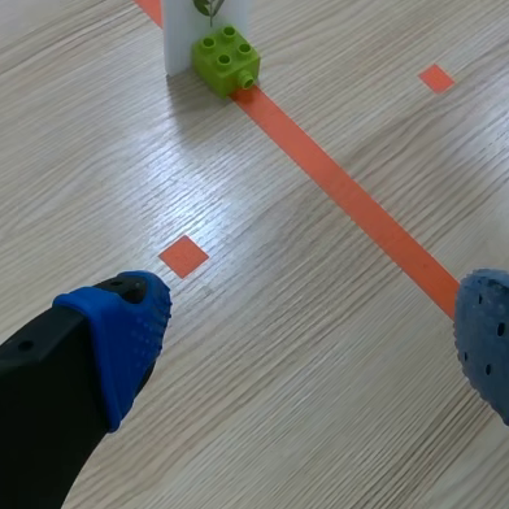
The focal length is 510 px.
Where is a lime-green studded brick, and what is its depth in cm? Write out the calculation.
Pixel: (225, 60)
Edges: (205, 37), (250, 88)
Size in the image = √((250 - 205)² + (88 - 37)²) = 68 px
Physical size ≈ 4.0 cm
Depth = focal length × physical size / size in the image = 510 × 4.0 / 68 = 30.0 cm
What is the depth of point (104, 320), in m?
0.098
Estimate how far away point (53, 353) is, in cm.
8.6
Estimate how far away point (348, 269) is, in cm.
28.8
